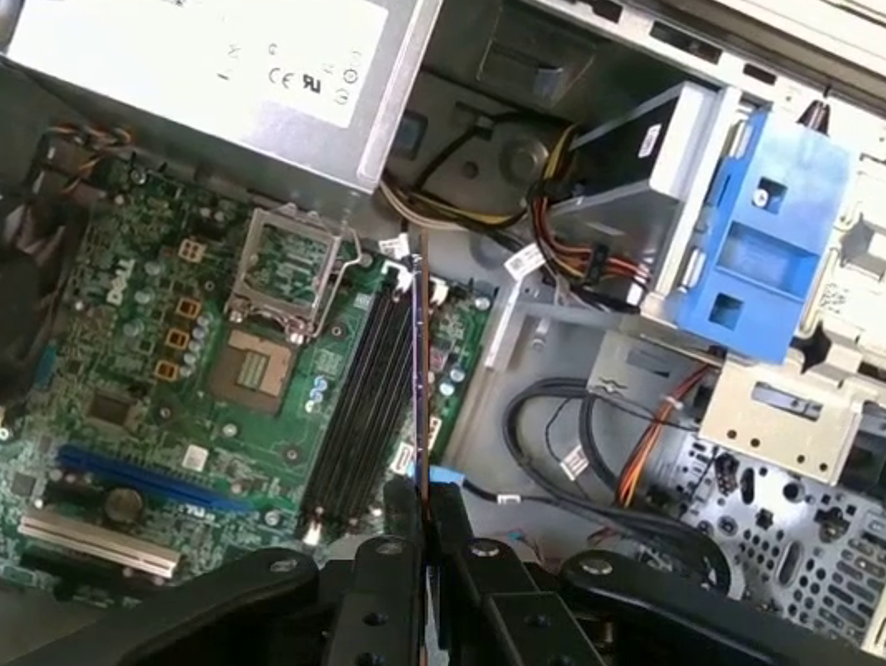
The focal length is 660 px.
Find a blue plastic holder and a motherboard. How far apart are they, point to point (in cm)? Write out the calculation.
Blue plastic holder: pixel (778, 191), depth ≈ 23.2 cm
Motherboard: pixel (214, 416), depth ≈ 37.2 cm
Difference in the image plane ≈ 25.5 cm
Depth difference = 37.2 - 23.2 = 14.0 cm
Distance = √(difference in the image plane² + depth difference²) = √(25.5² + 14.0²) = 29.1 cm
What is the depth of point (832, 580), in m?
0.284
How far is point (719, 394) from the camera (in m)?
0.242
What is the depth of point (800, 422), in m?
0.247
